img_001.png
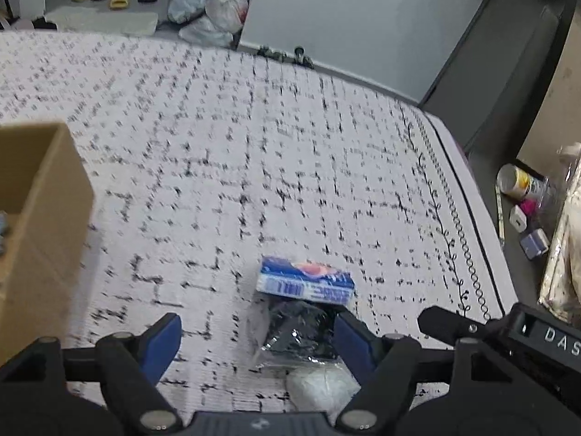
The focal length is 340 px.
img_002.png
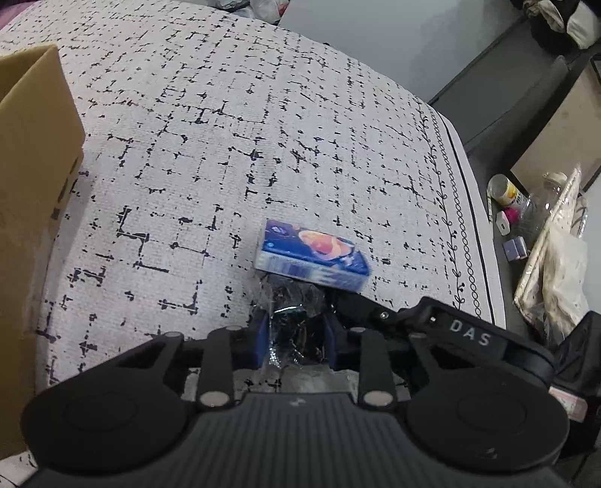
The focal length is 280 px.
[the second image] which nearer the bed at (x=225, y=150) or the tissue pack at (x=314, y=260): tissue pack
